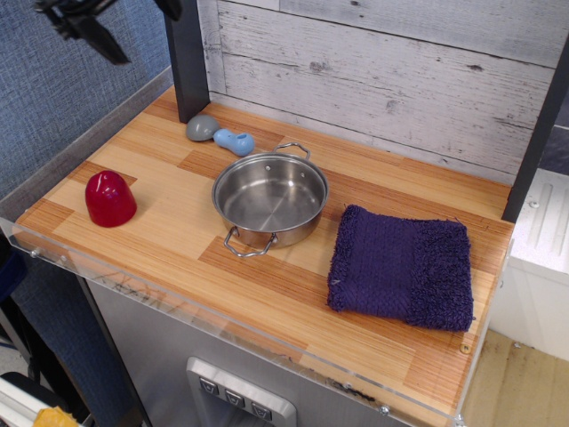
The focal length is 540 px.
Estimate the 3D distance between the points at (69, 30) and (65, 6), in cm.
1.5
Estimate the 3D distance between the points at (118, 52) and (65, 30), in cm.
3.8
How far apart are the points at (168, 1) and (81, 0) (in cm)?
6.1
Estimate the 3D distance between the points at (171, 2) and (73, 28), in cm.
7.2
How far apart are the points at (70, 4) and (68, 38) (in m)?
0.023
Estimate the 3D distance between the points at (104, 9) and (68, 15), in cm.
2.5
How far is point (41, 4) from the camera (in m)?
0.342
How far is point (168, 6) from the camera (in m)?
0.406
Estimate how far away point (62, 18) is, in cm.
36.0
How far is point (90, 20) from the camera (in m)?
0.355
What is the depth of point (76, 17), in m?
0.351
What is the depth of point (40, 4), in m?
0.342
